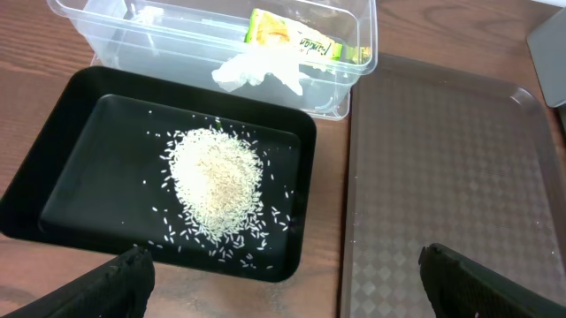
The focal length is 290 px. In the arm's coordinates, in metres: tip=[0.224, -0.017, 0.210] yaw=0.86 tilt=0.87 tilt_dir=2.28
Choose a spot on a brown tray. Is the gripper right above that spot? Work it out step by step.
Brown tray: at (455, 181)
Going straight down, the gripper lands at: (246, 274)
Error right in the image ≈ 0.264 m
Error up in the image ≈ 0.116 m
Image right, in the arm's axes = (cos(yaw), sin(yaw)) = (cos(0.86), sin(0.86)) = (0.652, 0.758)
Image up, in the arm's axes = (-sin(yaw), cos(yaw)) = (-0.758, 0.652)
Move = error right · image right + error up · image up = 0.264 · (0.652, 0.758) + 0.116 · (-0.758, 0.652) = (0.084, 0.276) m
Target = tip + move = (0.224, -0.017) + (0.084, 0.276) = (0.308, 0.259) m
Length of the move = √(0.084² + 0.276²) = 0.288 m
Lined up (within 0.02 m)? 0.288 ≥ 0.02, so no
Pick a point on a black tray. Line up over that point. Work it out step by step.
Black tray: at (83, 194)
Going straight down, the gripper lands at: (246, 274)
Error right in the image ≈ -0.174 m
Error up in the image ≈ 0.075 m
Image right, in the arm's axes = (cos(yaw), sin(yaw)) = (cos(0.86), sin(0.86)) = (0.652, 0.758)
Image up, in the arm's axes = (-sin(yaw), cos(yaw)) = (-0.758, 0.652)
Move = error right · image right + error up · image up = -0.174 · (0.652, 0.758) + 0.075 · (-0.758, 0.652) = (-0.170, -0.083) m
Target = tip + move = (0.224, -0.017) + (-0.170, -0.083) = (0.054, -0.100) m
Length of the move = √((-0.170)² + (-0.083)²) = 0.189 m
Lined up already (within 0.02 m)? 0.189 ≥ 0.02, so no
